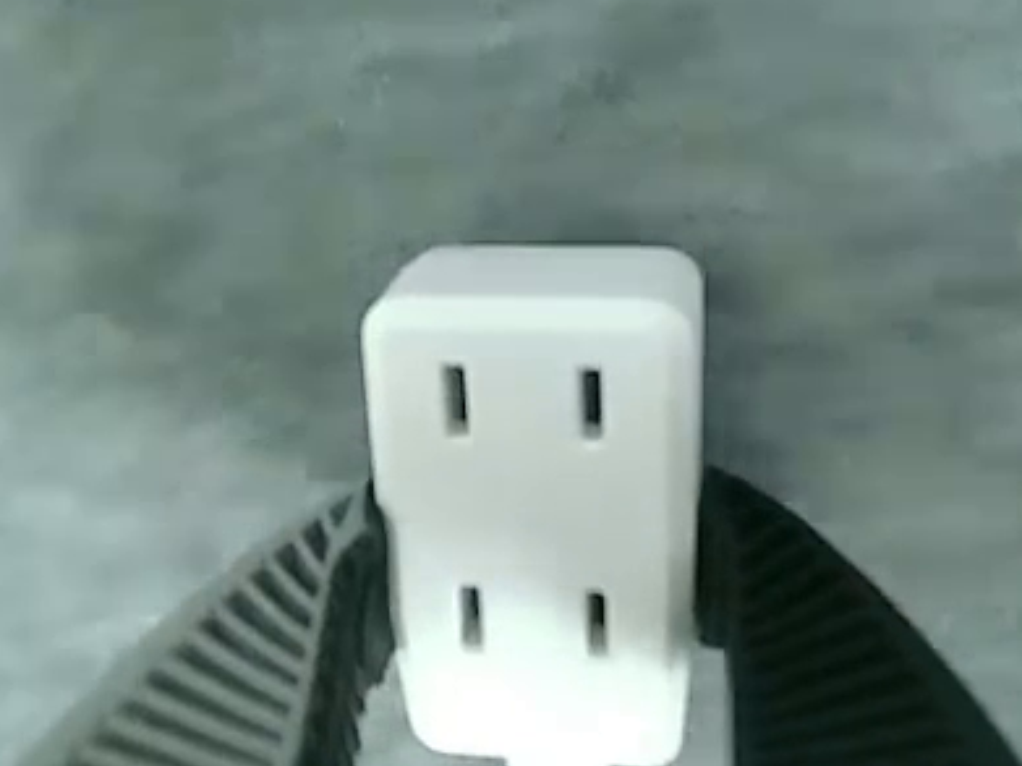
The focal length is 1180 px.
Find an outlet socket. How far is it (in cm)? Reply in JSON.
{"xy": [531, 372], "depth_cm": 10.4}
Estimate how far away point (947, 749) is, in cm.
8.6
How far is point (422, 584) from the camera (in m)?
0.113
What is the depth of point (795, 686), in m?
0.092
